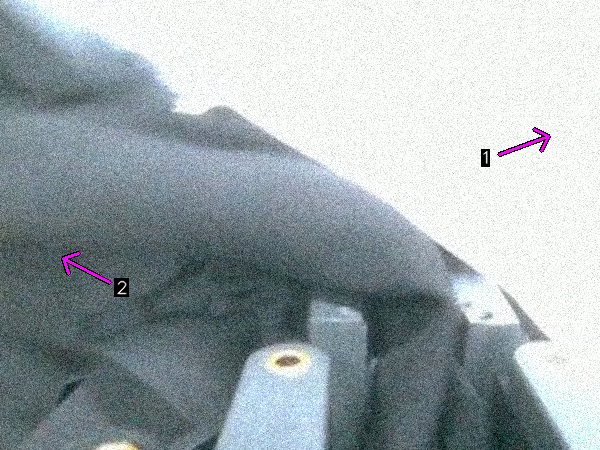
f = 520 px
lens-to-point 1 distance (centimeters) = 29.4
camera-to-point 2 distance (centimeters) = 14.9
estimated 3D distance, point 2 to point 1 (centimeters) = 26.4
